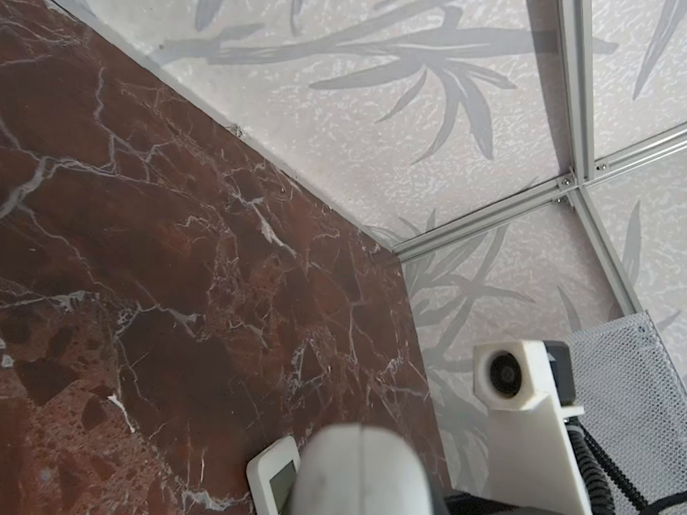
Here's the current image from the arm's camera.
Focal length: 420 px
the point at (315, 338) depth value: 0.50 meters
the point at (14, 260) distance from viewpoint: 0.25 meters
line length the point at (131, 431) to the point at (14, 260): 0.12 meters
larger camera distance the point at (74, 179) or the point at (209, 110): The point at (209, 110)
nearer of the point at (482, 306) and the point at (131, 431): The point at (131, 431)
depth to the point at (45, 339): 0.26 meters
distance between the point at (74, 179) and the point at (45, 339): 0.11 meters
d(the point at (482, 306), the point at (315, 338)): 0.45 meters
